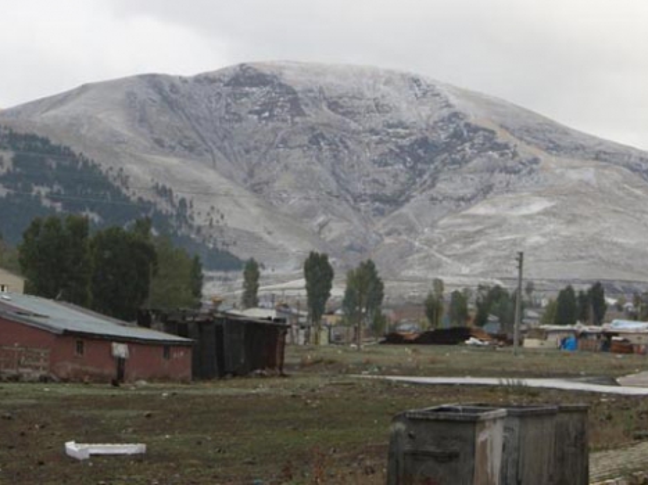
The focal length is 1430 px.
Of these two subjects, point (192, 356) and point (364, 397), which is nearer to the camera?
point (364, 397)

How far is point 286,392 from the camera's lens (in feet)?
151

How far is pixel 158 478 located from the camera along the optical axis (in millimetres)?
19369

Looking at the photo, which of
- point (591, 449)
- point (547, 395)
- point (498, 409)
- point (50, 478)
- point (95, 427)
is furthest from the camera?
point (547, 395)

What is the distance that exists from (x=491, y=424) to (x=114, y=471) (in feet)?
26.9

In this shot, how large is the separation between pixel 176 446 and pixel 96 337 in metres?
36.9

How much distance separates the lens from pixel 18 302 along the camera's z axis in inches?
2680

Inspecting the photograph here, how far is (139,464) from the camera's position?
2138cm

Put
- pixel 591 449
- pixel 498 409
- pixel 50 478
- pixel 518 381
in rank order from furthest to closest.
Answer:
pixel 518 381 > pixel 591 449 > pixel 50 478 > pixel 498 409

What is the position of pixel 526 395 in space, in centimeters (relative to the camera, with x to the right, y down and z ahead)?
(589, 446, 4170)

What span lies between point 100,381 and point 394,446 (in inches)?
1844

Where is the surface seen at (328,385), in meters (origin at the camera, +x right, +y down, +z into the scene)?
(0.15, 5.09, 50.81)

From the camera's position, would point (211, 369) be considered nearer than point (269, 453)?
No

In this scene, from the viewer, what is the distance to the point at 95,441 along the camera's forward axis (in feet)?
83.7

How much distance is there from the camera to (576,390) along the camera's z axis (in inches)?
1867

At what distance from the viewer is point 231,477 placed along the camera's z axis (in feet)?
65.2

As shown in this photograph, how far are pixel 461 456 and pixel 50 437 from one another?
1466cm

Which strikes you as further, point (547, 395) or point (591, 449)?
point (547, 395)

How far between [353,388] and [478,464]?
35.0 m

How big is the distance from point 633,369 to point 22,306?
3149 centimetres

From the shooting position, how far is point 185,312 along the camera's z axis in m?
71.1

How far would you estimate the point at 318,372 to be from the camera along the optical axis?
7275cm

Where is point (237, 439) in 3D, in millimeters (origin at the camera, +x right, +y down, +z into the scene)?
(-1586, 3644, 26402)
